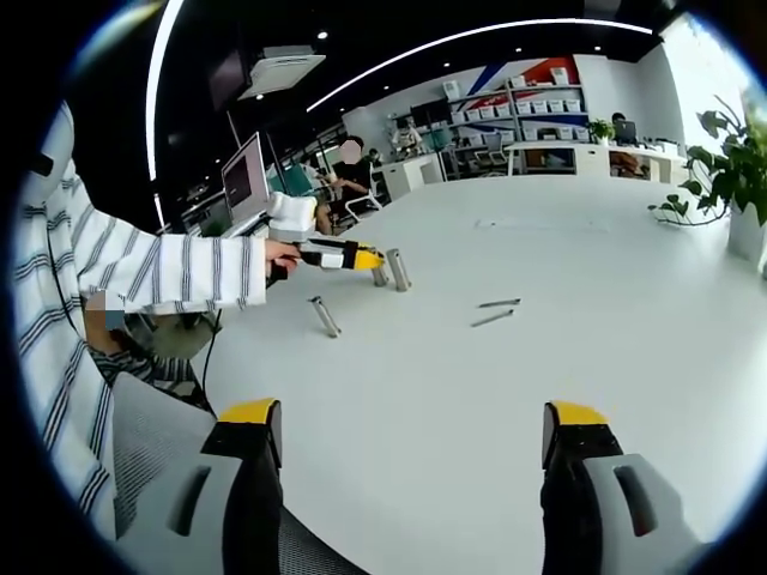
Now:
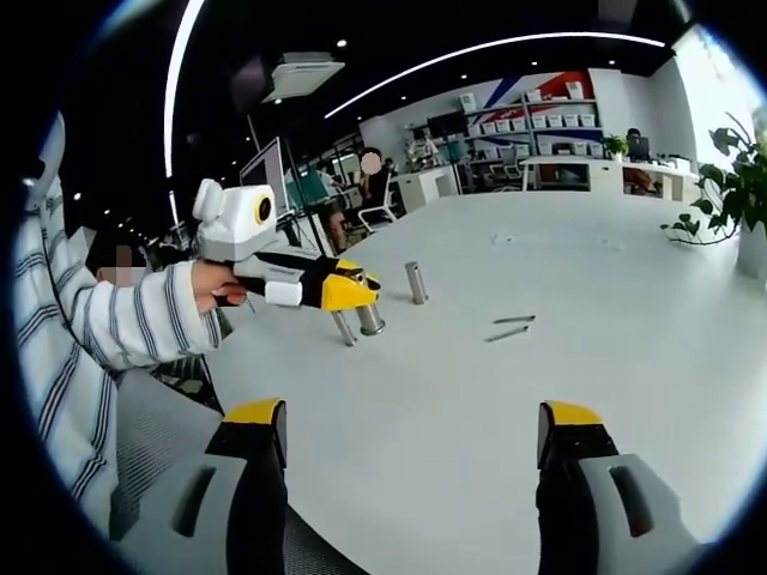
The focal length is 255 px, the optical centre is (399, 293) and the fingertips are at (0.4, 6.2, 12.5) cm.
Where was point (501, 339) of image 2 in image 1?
[487, 323]
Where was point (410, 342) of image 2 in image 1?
[394, 329]
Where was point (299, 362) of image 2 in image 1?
[285, 357]
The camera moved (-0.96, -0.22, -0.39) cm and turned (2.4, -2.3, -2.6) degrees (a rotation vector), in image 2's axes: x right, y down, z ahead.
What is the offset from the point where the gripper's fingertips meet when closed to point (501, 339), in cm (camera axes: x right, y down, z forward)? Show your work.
Same point in image 1: (487, 323)
Lens distortion: small
Corrected for the turn = (487, 323) rotated by (-2.4, 2.3, 2.6) degrees = (497, 339)
Parallax in x = 497 − 501 = -4 px, too small to triangulate
Depth ≈ 27.7 cm
Right of the camera ≈ 11.9 cm
Down from the camera ≈ 5.3 cm
From the fingertips = (right, down, depth) − fingertips = (11.9, 5.3, 27.7) − (0.4, 6.2, 12.5) = (11.5, -0.9, 15.2) cm
Between the fingers? no
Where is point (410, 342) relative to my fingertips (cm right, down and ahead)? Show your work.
Same point in image 1: (394, 329)
Lens distortion: small
Corrected for the turn = (394, 329) rotated by (-2.4, 2.3, 2.6) degrees = (402, 340)
Parallax in x = 402 − 410 = -8 px, too small to triangulate
Depth ≈ 32.2 cm
Right of the camera = (x − centre x) × depth ÷ focal length = (410 − 399) × 32.2 ÷ 255 = 1.4 cm
Down from the camera = (y − centre y) × depth ÷ focal length = (342 − 293) × 32.2 ÷ 255 = 6.2 cm
From the fingertips = (right, down, depth) − fingertips = (1.4, 6.2, 32.2) − (0.4, 6.2, 12.5) = (1.0, 0.0, 19.7) cm
Between the fingers? no
